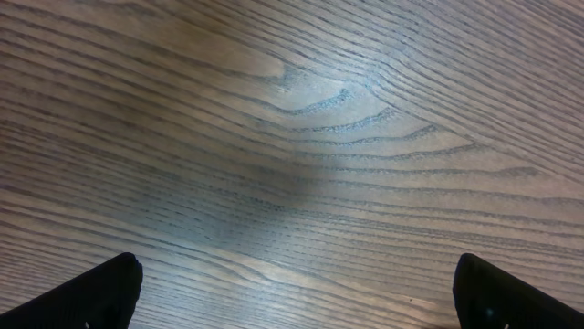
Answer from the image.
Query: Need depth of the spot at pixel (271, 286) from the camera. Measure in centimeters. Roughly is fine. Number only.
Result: 21
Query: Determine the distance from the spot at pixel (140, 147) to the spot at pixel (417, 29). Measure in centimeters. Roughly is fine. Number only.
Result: 18
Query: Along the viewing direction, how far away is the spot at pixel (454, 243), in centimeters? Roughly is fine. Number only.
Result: 21
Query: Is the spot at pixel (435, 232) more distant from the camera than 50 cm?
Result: No.
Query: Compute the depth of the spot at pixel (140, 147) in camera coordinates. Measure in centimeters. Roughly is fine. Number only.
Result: 17
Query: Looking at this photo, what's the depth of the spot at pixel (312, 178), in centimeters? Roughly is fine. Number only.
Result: 19
